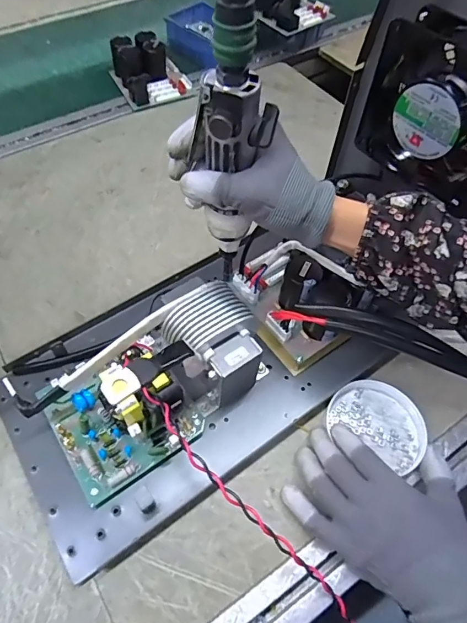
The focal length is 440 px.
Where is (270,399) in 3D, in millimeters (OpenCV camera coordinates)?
(34, 83, 425)

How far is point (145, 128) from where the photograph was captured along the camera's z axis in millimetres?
638

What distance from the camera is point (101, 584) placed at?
1.125 ft

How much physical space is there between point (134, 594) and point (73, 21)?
3.092 feet

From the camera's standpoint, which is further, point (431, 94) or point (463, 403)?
point (463, 403)

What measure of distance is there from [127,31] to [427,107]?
66.6 centimetres

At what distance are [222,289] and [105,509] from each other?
0.679 feet

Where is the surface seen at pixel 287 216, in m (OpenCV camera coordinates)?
(0.040, -0.072, 0.332)

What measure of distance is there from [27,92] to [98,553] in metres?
0.689

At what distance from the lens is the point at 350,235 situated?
34.6 cm

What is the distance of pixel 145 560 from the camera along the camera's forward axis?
353mm

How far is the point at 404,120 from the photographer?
0.379 m

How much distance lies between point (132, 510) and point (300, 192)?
0.288 meters

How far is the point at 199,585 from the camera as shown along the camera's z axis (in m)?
0.348

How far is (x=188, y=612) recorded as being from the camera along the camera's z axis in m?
0.339

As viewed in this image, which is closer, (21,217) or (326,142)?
(21,217)

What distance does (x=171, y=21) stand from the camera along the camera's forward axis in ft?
2.411

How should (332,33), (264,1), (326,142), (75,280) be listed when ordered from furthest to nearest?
1. (332,33)
2. (264,1)
3. (326,142)
4. (75,280)

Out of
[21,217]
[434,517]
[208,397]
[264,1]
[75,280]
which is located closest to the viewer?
[434,517]

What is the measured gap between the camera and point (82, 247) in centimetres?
52.1

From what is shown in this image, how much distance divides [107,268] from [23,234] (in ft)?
0.400

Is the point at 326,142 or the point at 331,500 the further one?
the point at 326,142

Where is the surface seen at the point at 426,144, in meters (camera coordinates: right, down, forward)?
(0.161, -0.140, 0.374)
